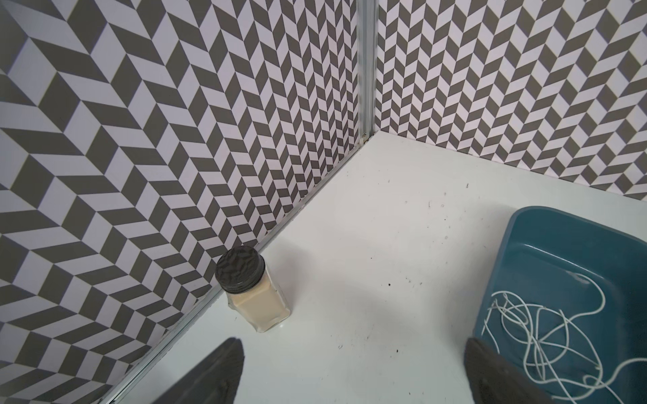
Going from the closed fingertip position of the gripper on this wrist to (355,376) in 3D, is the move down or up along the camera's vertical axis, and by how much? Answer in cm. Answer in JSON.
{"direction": "down", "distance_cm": 12.3}

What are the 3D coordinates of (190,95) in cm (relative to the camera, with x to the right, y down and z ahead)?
(-18.7, -13.9, 28.0)

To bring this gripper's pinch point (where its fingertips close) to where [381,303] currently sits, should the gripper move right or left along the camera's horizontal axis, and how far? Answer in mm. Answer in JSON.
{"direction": "right", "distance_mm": 56}

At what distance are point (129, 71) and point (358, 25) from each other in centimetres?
45.0

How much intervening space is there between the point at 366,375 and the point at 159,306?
1.033 ft

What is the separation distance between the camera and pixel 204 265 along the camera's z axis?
372 mm

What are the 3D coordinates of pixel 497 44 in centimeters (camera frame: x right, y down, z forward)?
(28.4, -29.1, 41.1)

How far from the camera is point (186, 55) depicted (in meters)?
0.263

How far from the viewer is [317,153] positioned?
1.739ft

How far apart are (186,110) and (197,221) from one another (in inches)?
5.68

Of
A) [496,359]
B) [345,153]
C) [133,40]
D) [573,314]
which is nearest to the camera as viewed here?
[496,359]

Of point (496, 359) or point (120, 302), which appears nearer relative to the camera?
point (496, 359)

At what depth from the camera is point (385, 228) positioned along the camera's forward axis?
0.397m

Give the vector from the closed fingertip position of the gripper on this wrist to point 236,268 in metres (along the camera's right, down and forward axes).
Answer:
(-0.110, 0.004, 0.146)

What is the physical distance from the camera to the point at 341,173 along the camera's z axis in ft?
1.623

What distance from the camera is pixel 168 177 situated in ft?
0.955

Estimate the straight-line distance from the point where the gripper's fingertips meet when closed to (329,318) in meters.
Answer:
0.221

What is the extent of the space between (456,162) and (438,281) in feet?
1.007

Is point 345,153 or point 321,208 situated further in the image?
point 345,153

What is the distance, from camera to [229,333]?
298 millimetres

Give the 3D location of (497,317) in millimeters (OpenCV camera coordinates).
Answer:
(201, 123, 289)

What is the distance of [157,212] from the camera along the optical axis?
0.970 feet

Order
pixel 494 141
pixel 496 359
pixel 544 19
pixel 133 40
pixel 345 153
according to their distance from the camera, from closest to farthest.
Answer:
pixel 496 359 < pixel 133 40 < pixel 544 19 < pixel 494 141 < pixel 345 153

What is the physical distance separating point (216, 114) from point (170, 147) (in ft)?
0.236

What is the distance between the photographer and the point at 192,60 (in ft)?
0.886

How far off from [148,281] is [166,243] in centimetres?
5.5

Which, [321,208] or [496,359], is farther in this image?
[321,208]
